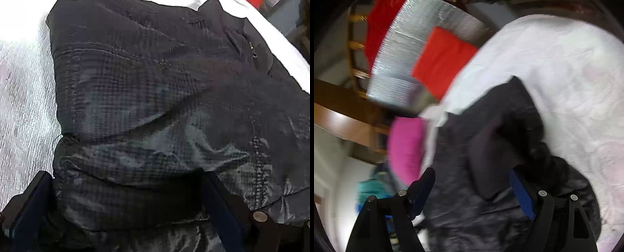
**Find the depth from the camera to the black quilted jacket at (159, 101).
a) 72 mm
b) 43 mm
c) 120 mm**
c

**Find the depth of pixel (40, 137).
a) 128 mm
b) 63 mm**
a

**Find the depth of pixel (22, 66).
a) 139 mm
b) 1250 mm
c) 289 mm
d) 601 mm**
a

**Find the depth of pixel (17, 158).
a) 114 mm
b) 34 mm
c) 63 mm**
a

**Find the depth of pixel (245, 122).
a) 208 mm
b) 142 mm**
b

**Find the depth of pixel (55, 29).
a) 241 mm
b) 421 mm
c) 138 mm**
c

